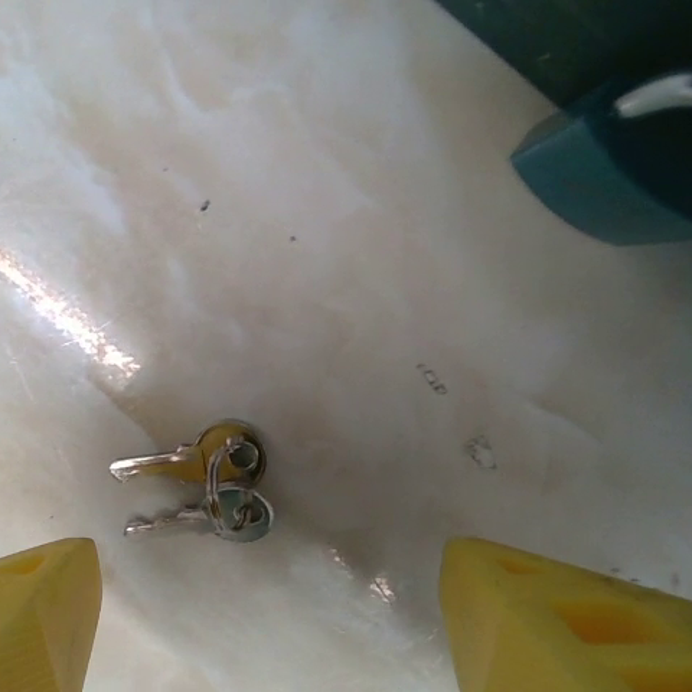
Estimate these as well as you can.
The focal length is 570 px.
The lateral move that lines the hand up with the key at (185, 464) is 0.016 m left.
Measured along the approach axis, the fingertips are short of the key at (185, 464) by 0.019 m.
